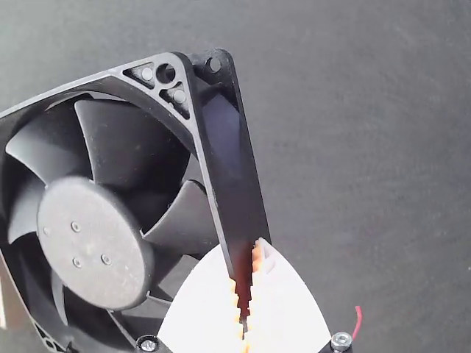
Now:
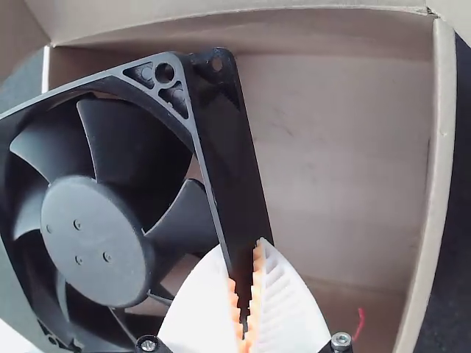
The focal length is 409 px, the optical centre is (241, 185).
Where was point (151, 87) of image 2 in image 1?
moved
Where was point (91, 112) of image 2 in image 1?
moved
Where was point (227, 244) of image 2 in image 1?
moved
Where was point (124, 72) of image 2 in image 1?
moved
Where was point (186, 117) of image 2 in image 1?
moved
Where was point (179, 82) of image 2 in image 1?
moved
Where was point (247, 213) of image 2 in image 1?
moved
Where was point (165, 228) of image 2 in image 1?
moved
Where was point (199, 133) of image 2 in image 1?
moved
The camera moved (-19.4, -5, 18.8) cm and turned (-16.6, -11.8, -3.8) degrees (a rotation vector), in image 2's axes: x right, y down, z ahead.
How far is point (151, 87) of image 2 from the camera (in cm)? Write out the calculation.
In image 1: it moved, so can't triangulate
Depth by eye ≈ 11.5 cm
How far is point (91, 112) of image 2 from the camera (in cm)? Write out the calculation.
In image 1: it moved, so can't triangulate
Depth by eye ≈ 13.0 cm
